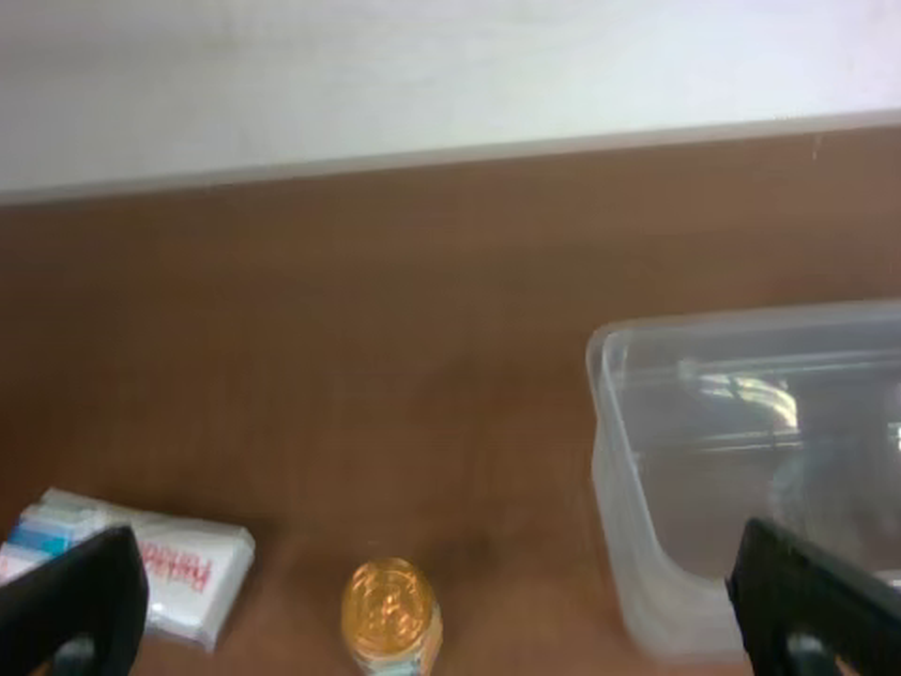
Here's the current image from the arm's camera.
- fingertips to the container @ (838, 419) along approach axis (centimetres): 22
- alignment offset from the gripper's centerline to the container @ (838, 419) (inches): 9 to the right / 5 down
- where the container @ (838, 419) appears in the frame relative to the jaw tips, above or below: above
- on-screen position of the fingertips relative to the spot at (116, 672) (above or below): above
